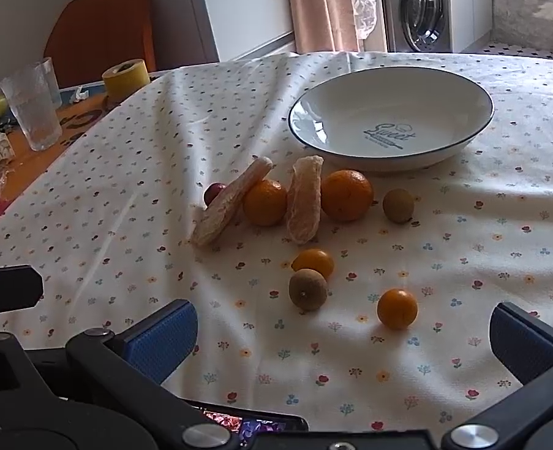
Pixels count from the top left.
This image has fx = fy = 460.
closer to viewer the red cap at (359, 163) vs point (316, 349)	red cap not visible
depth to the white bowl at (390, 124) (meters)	0.466
